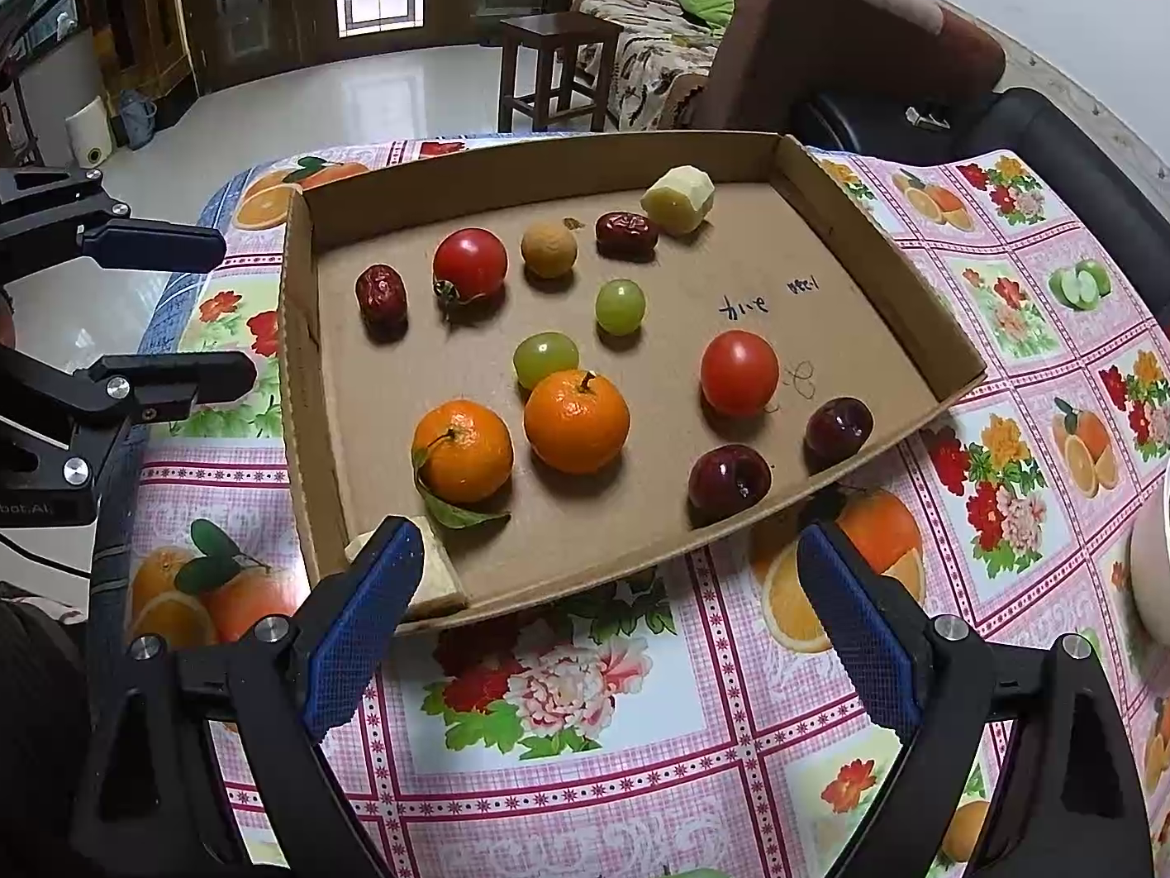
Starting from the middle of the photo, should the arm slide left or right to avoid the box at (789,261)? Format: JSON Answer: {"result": "left"}
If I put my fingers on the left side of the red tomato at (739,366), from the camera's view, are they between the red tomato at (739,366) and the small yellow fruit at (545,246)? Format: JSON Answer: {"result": "yes"}
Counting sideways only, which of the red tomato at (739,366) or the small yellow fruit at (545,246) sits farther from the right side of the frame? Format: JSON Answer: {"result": "the small yellow fruit"}
